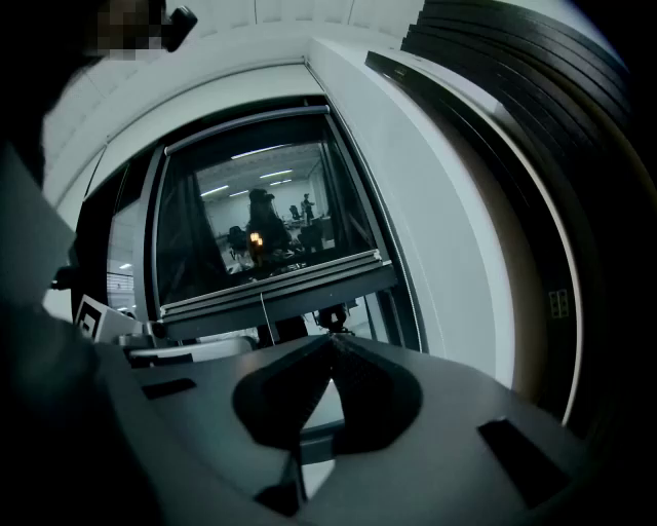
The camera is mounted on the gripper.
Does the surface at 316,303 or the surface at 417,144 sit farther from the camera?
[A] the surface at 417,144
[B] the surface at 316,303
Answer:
[B]
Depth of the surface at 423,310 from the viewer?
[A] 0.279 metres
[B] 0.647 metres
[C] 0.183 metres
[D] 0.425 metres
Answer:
[D]
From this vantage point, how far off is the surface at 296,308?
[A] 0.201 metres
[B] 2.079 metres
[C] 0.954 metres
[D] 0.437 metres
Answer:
[D]
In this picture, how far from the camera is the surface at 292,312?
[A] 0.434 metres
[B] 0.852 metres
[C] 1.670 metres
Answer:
[A]
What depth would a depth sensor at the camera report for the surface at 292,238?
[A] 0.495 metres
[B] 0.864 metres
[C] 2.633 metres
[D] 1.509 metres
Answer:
[A]
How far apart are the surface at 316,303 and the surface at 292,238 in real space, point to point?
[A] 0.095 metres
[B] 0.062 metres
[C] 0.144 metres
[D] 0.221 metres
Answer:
[D]
